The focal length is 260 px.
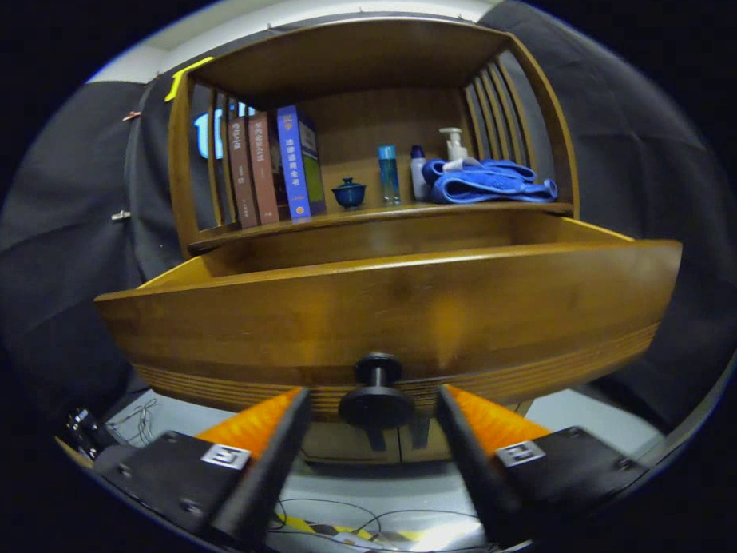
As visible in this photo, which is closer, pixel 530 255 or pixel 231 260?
pixel 530 255

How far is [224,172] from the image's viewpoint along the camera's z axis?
1.333ft

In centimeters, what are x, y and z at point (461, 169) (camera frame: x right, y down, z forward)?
(12.5, -16.9, 31.4)

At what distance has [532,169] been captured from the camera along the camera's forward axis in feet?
1.084

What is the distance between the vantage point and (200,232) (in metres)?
0.331

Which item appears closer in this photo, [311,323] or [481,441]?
[481,441]

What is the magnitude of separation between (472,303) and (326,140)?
1.983 feet

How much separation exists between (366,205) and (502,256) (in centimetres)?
51.5

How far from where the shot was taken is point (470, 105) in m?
0.479

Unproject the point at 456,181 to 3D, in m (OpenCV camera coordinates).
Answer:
(0.112, -0.141, 0.304)

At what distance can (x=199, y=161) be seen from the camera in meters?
0.825

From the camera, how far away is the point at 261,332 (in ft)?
0.485

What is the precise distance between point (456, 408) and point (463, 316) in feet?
0.190

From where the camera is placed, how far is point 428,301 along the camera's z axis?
0.135 meters

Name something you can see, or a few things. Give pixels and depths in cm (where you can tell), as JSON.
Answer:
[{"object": "knob", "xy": [377, 400]}, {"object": "drawer", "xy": [385, 316], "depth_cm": 13.9}]

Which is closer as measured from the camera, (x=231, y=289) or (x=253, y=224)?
(x=231, y=289)

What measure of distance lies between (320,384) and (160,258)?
1.272 meters

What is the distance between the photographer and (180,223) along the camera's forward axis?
11.37 inches
